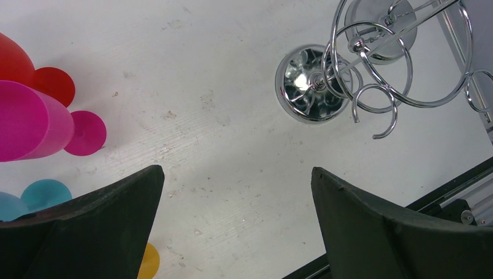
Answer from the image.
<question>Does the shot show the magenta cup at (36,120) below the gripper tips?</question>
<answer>no</answer>
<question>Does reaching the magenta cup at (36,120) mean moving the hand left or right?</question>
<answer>left</answer>
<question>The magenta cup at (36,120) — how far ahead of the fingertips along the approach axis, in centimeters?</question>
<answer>9.5cm</answer>
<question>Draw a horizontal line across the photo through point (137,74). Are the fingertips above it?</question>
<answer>no</answer>
